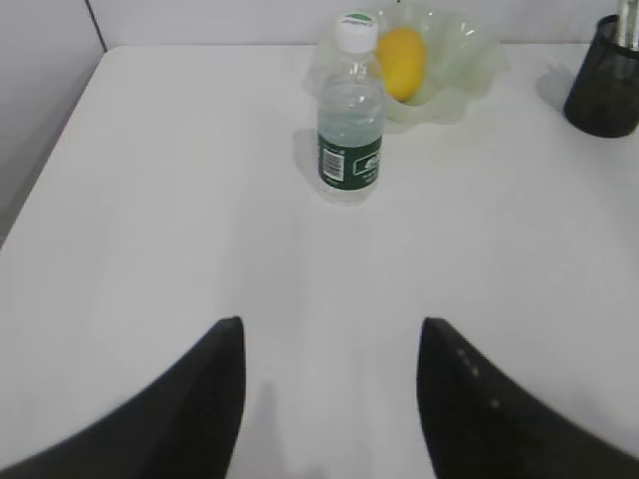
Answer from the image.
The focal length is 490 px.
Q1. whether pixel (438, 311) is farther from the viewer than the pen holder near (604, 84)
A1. No

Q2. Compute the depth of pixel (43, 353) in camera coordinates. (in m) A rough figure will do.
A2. It's about 0.38 meters away.

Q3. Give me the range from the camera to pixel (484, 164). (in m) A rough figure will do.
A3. Roughly 0.51 meters from the viewpoint.

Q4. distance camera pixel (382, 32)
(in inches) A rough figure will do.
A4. Depth: 24 inches.

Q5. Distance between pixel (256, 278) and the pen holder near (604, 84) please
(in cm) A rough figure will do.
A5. The distance is about 40 centimeters.

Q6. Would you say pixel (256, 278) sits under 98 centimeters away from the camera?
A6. Yes

